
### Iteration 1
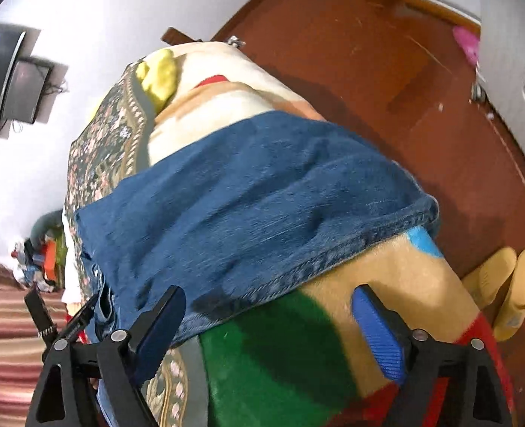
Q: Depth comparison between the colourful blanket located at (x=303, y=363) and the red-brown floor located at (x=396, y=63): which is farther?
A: The farther one is the red-brown floor.
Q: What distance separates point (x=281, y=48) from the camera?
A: Roughly 93.0 cm.

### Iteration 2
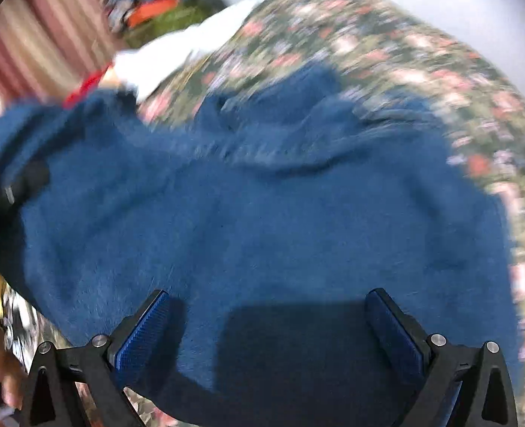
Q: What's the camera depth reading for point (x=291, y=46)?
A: Point (x=291, y=46) sits about 33.3 cm away.
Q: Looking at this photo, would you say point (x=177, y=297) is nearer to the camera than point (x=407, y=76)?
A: Yes
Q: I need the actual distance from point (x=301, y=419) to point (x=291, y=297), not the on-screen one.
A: I get 7.3 cm.
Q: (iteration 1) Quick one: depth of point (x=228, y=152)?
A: Approximately 16.7 cm.
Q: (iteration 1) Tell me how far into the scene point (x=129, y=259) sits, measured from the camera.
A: Approximately 17.1 cm.
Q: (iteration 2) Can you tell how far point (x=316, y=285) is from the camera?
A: 12.6 cm from the camera.
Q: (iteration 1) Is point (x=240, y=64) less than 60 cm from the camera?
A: Yes
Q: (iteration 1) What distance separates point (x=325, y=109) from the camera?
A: It's 75.8 cm away.
